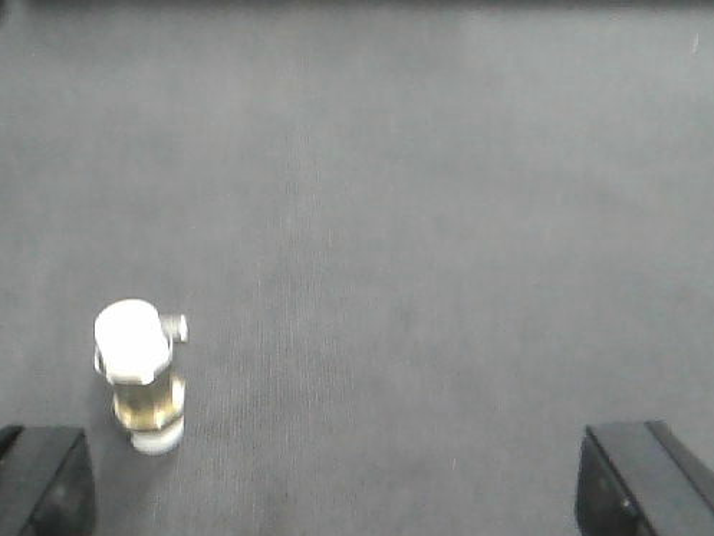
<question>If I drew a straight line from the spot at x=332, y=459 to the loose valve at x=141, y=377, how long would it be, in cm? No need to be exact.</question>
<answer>12cm.</answer>
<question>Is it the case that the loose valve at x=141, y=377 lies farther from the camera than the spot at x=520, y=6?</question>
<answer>No.</answer>
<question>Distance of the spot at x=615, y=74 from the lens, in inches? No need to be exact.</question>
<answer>30in.</answer>
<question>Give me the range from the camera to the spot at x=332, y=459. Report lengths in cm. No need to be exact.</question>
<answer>41cm.</answer>
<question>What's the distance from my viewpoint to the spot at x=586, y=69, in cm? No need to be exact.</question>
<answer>77cm.</answer>
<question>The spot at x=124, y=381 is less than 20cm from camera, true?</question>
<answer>No.</answer>
